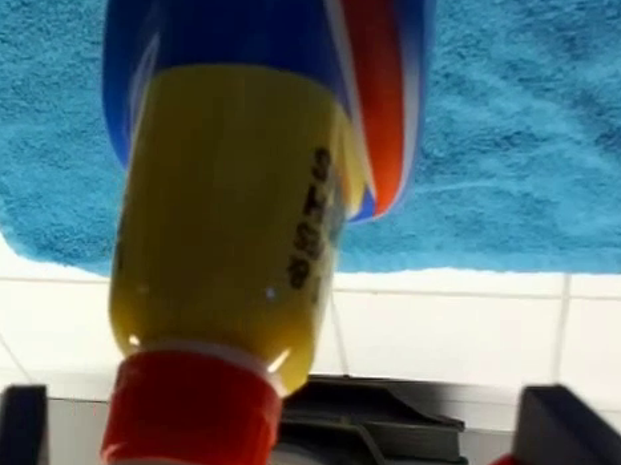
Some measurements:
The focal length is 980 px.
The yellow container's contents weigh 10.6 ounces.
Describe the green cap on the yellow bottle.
The cap on the yellow bottle is red, not green.

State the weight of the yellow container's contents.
10.6 ounces

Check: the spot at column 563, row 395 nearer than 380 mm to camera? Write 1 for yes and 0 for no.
1

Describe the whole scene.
A yellow container with a red cap and dark lettering is seen close up, in front of a shiny blue item with orange-red and white stripes. Behind them, a blue towel-like cloth lies over white tiles. Dark gripper parts show along the bottom edge.

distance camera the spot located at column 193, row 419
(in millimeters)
172

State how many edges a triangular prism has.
A triangular prism has nine edges.

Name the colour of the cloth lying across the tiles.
Blue

